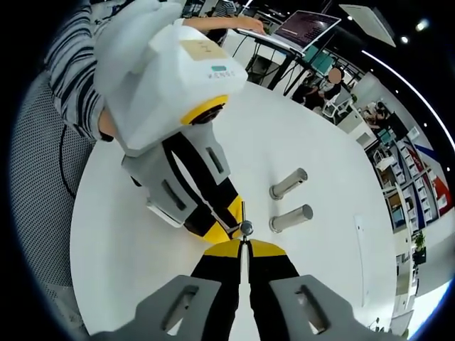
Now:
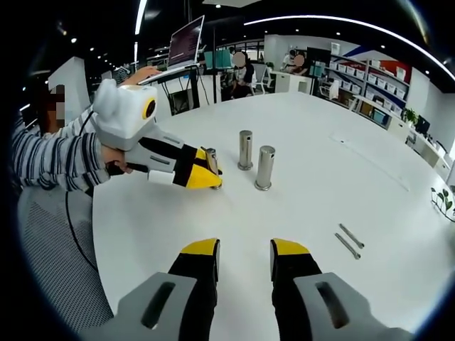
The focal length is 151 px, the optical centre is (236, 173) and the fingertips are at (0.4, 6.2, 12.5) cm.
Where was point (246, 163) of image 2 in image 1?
[278, 194]
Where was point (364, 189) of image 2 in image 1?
[337, 284]
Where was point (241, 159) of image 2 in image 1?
[277, 187]
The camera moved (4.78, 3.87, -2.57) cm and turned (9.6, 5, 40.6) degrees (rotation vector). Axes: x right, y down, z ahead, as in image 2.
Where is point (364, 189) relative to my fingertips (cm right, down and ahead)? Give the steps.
Same point in image 1: (337, 284)
Lens distortion: too large to triangulate
Estimated depth ≈ 20.9 cm
Right of the camera ≈ 24.5 cm
Down from the camera ≈ 3.0 cm
From the fingertips = (right, down, depth) - fingertips = (24.5, 3.0, 20.9) - (0.4, 6.2, 12.5) = (24.1, -3.2, 8.4) cm
Between the fingers? no
